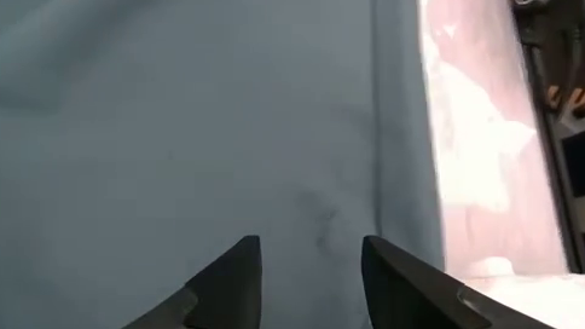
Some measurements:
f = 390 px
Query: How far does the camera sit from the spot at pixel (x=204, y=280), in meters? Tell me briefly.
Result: The spot at pixel (x=204, y=280) has a depth from the camera of 0.076 meters.
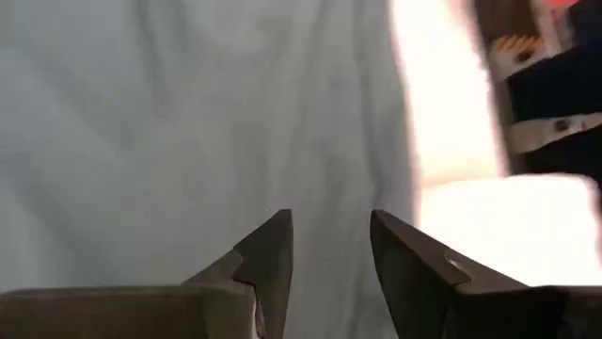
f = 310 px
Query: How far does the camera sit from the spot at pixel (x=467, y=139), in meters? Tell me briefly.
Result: The spot at pixel (x=467, y=139) has a depth from the camera of 0.240 meters.
